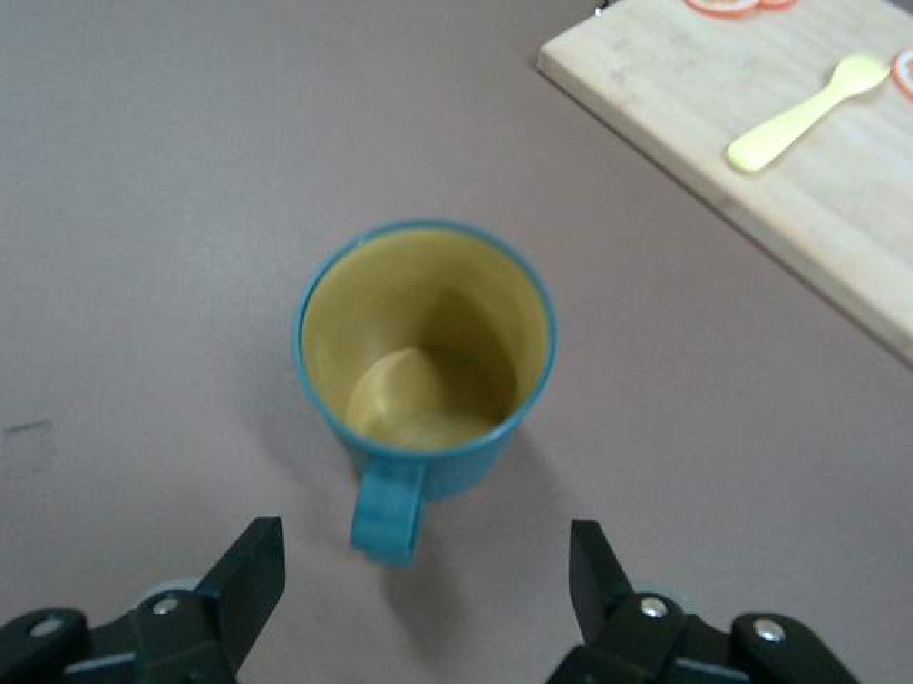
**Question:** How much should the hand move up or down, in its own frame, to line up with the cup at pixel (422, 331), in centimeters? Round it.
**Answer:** 6 cm up

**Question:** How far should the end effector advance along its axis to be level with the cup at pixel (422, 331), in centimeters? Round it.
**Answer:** 10 cm

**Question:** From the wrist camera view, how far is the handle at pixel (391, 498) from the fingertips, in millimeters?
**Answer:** 21 mm

